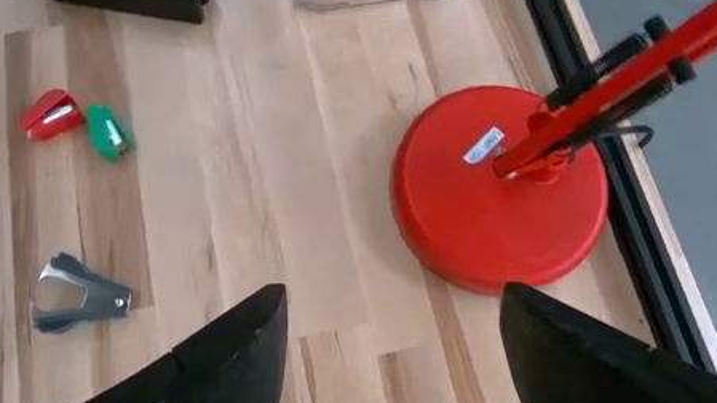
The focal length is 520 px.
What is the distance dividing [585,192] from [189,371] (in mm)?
331

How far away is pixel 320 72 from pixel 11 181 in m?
0.233

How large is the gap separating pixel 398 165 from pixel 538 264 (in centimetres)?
11.2

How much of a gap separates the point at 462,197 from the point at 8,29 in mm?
366

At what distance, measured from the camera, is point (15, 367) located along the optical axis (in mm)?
317

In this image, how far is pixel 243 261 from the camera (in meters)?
0.347

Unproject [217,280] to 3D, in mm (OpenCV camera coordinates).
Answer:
(-94, 53, 342)

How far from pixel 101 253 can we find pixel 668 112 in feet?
4.891

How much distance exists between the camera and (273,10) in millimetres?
412

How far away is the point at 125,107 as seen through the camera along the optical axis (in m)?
0.378

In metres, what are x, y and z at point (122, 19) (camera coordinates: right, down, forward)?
(-0.185, -0.142, 0.402)

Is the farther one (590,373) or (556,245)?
(556,245)

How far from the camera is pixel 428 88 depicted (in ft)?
1.300

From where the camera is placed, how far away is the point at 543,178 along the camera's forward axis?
34.0 cm

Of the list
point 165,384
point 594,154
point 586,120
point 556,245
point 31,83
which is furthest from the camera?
point 31,83

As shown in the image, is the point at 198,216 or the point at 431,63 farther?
the point at 431,63

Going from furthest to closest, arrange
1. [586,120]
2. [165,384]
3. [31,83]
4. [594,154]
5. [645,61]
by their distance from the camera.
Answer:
[31,83] → [594,154] → [586,120] → [645,61] → [165,384]

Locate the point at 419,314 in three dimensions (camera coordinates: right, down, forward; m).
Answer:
(0.040, 0.075, 0.342)

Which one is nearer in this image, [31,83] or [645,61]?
[645,61]

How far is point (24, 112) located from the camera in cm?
37.2

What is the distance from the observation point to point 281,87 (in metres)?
0.391

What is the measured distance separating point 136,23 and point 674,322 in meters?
0.443

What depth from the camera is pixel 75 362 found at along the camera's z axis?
1.052 feet
